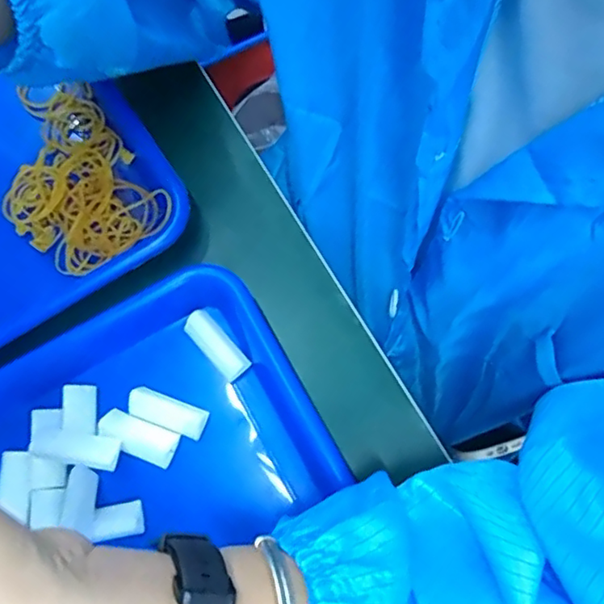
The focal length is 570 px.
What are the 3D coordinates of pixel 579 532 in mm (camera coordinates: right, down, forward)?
(107, 89, 221)

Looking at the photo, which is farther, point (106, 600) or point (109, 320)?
point (109, 320)

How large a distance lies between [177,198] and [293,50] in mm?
112

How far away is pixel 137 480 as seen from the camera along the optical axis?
0.34 m

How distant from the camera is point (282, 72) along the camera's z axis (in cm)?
33.5

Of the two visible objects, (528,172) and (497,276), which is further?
(497,276)

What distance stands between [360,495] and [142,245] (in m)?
0.20

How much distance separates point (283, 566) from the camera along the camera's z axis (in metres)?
0.22

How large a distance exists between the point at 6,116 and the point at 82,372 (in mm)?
196

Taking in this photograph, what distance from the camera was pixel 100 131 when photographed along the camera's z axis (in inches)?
15.54

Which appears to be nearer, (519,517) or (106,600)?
(106,600)

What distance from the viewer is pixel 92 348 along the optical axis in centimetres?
34.9

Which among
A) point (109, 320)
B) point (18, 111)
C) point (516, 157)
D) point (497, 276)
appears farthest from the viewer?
point (18, 111)

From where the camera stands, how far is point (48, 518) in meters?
0.33

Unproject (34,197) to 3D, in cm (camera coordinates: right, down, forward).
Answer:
(-17.9, -7.0, 38.3)

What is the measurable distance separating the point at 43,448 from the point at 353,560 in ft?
0.65

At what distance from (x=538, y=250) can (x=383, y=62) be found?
0.399 feet

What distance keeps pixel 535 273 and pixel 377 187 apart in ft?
0.39

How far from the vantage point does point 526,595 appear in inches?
8.75

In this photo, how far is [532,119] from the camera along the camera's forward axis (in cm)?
24.0

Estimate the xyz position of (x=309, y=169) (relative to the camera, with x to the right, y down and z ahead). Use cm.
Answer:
(0.5, -8.7, 37.5)

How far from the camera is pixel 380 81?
11.76 inches

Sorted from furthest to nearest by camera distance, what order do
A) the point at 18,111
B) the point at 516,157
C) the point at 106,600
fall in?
the point at 18,111 → the point at 516,157 → the point at 106,600
